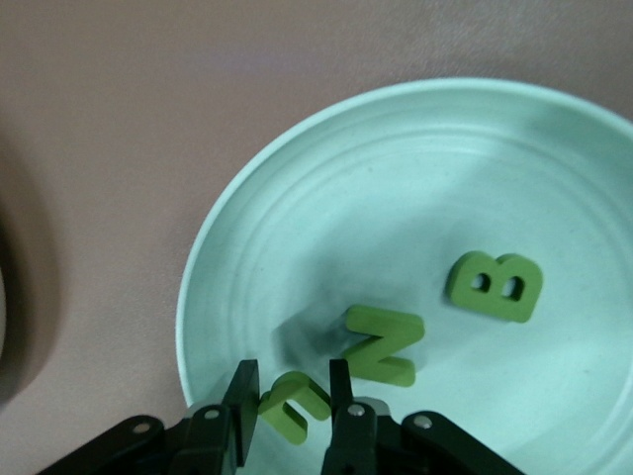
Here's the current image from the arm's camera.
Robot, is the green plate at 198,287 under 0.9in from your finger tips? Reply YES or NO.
NO
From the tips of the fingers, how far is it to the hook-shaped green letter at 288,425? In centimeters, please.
1.8cm
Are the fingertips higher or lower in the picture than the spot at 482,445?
higher
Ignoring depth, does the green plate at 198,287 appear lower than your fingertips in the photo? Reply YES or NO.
NO
